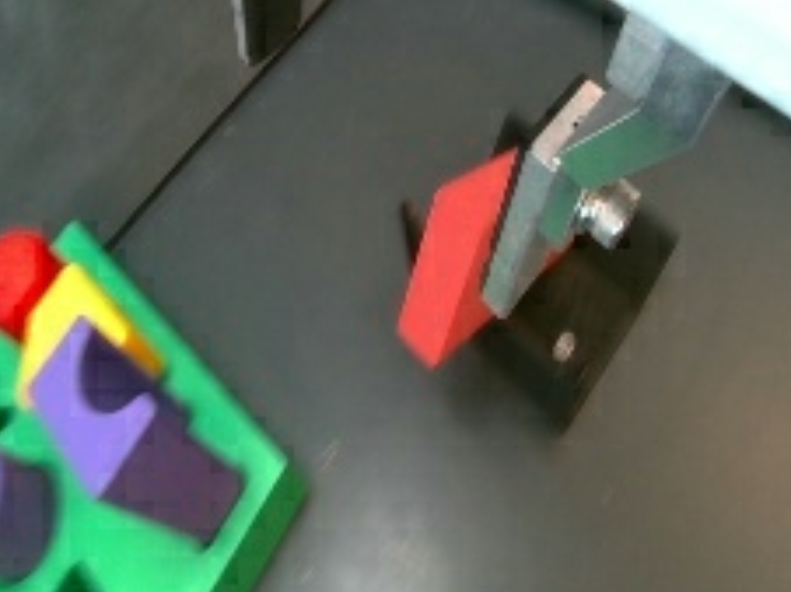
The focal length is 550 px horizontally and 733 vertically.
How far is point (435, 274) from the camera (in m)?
0.247
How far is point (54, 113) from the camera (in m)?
0.430
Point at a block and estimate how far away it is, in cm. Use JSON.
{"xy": [124, 439], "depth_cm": 22.0}
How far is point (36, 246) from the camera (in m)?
0.342
